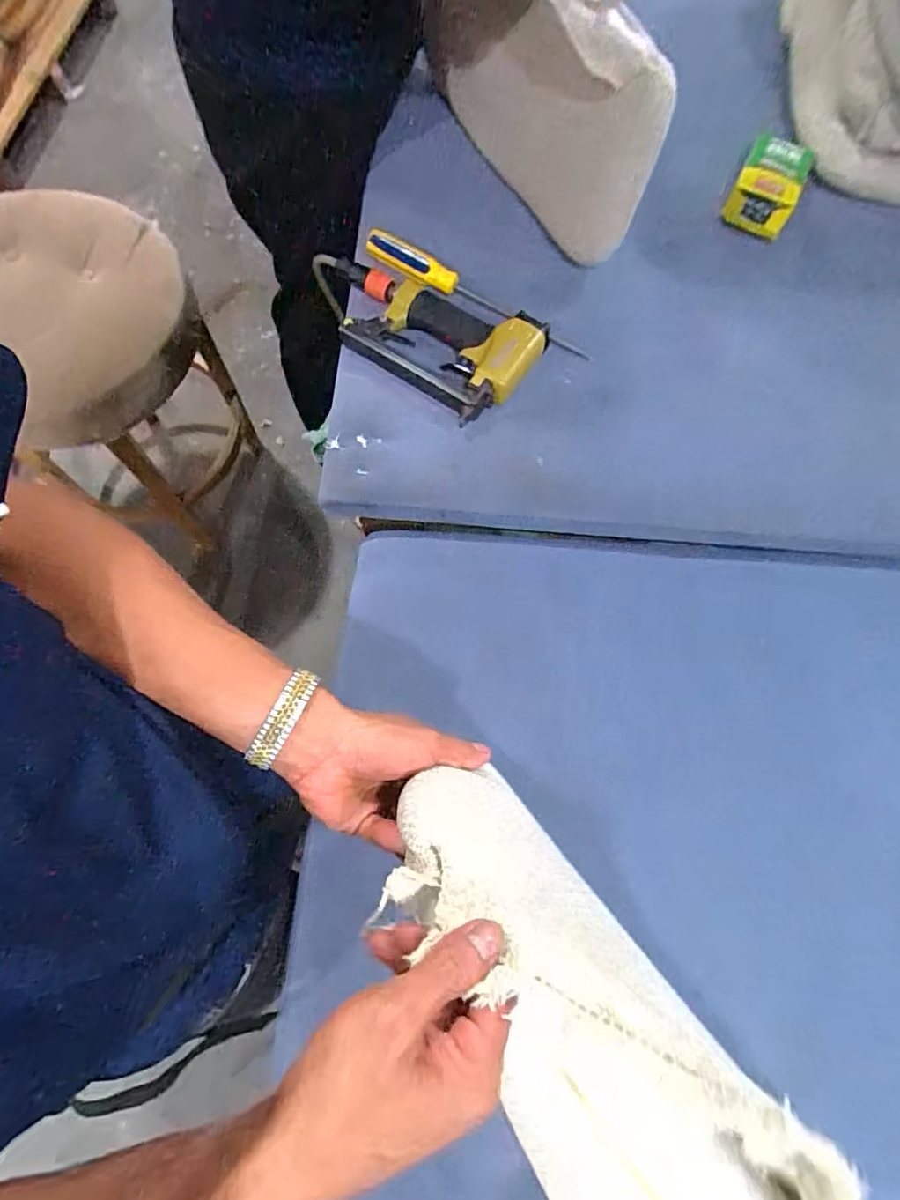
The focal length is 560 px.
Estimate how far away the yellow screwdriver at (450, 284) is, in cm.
63.2
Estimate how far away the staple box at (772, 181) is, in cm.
66.6
